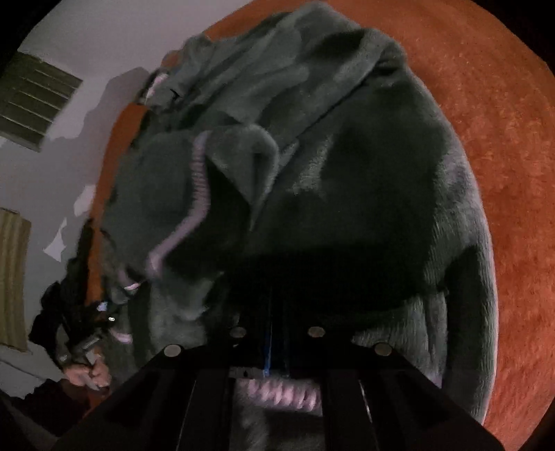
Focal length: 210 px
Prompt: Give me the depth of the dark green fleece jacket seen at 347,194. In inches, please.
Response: 4.5 inches.

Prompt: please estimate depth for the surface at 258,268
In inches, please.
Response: 5.2 inches.

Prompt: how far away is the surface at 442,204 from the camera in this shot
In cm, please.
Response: 8.3 centimeters.

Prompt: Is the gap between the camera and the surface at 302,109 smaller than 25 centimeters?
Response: Yes.

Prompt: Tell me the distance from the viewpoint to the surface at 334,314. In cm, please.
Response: 10.5 centimeters.

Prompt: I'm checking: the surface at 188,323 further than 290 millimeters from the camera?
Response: No.

